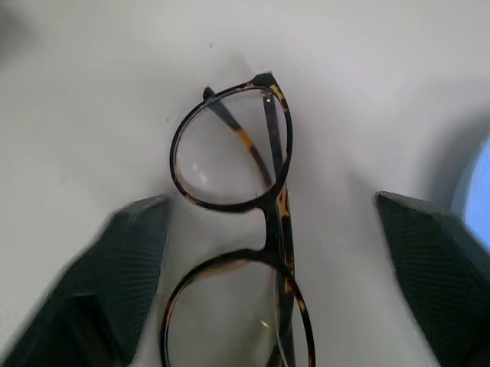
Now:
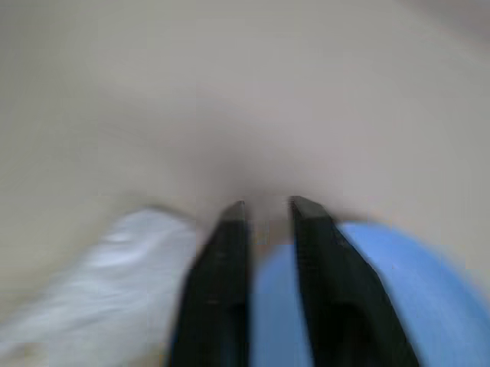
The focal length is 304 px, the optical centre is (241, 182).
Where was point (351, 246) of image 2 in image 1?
on the gripper
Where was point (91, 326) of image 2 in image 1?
out of view
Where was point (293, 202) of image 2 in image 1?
on the gripper
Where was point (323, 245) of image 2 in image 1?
on the gripper
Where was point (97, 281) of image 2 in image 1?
out of view
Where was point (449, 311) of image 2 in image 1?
out of view
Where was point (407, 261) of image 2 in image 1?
out of view
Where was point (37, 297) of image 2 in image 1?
out of view
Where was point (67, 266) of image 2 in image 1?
out of view
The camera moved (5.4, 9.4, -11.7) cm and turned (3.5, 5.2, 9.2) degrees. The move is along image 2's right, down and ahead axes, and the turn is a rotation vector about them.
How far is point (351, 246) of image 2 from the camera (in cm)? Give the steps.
Same point in image 1: it moves with the camera, so can't triangulate
Depth by eye ≈ 7.1 cm
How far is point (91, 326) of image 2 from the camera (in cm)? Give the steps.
Same point in image 1: out of view, so can't triangulate
Depth by eye ≈ 14.5 cm
